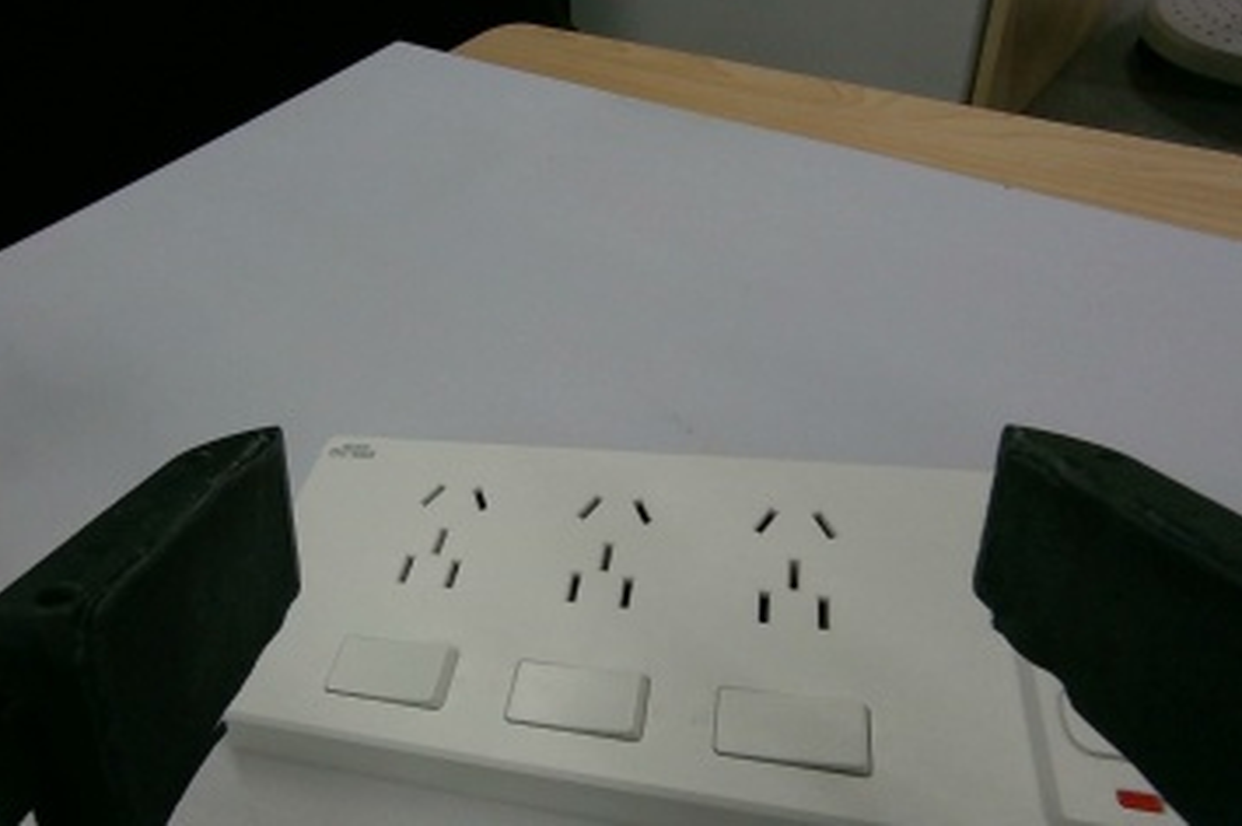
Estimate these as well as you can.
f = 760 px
Which way does the blank rocker switch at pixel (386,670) travel if it's shoved outward, away from the photo's middle, right or left?
Left
If the blank rocker switch and the white power strip traded places, would the white power strip then be on the right or left of the blank rocker switch in the photo?
Left
